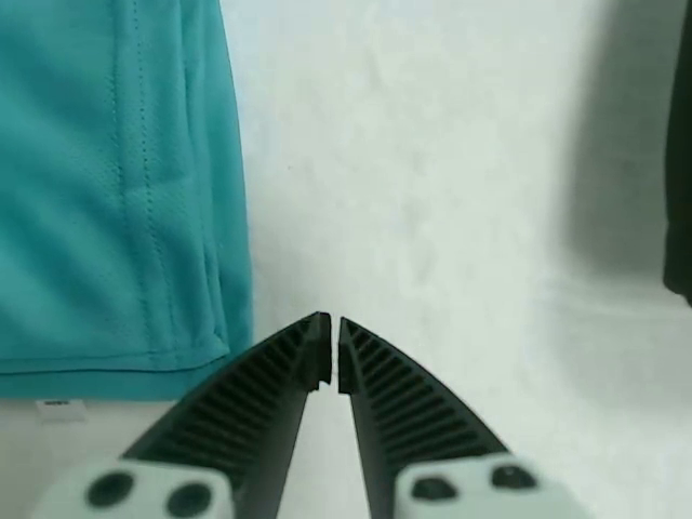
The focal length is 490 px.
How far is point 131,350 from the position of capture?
0.450 ft

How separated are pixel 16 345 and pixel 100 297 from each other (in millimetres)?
27

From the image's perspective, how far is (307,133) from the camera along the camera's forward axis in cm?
15.5

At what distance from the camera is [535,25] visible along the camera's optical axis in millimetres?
153

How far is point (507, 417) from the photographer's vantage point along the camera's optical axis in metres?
0.149

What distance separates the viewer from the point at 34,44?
0.456ft

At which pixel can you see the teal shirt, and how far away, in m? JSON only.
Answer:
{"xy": [109, 184], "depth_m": 0.135}

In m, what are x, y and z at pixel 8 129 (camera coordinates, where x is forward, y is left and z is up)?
(0.138, 0.099, 0.037)

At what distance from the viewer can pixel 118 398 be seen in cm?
14.3

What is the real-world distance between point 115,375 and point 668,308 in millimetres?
165

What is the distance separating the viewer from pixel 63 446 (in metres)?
0.155

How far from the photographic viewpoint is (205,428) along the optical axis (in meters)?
0.089

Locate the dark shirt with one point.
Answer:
[683, 162]

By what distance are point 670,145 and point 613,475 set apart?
9.7 cm

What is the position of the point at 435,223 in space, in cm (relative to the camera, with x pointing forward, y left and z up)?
(15.2, -2.5, 1.1)

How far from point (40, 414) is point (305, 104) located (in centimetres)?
13.0
